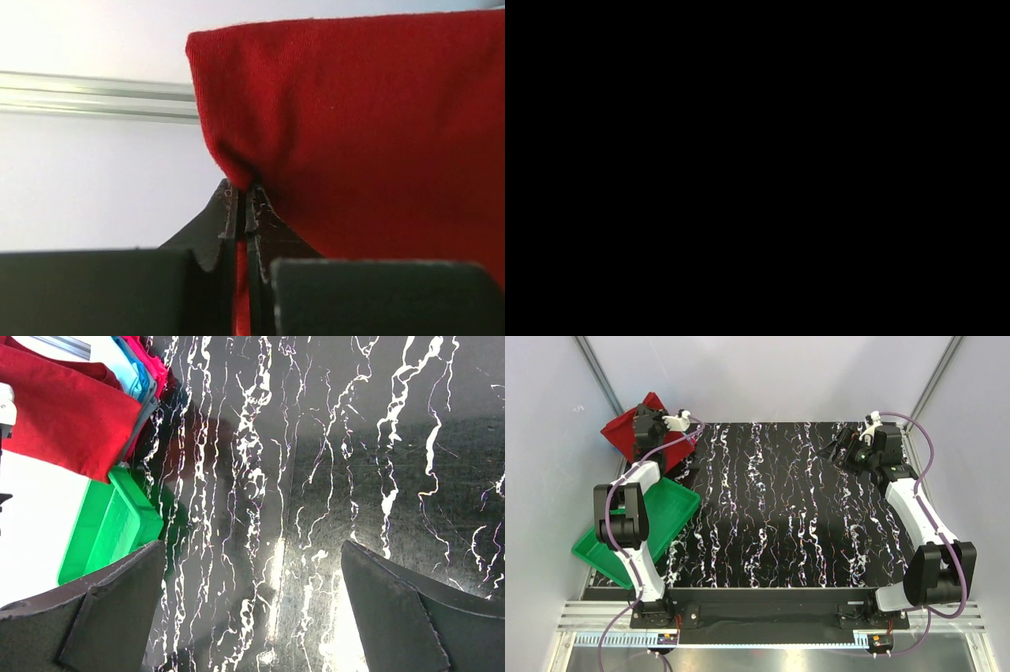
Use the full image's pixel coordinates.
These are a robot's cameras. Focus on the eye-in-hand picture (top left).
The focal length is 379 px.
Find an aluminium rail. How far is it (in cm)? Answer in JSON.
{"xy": [64, 94], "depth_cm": 37.8}
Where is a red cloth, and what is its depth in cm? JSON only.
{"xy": [384, 123], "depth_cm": 12.0}
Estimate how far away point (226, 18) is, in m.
0.314
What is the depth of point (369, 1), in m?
0.301
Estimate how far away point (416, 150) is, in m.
0.123
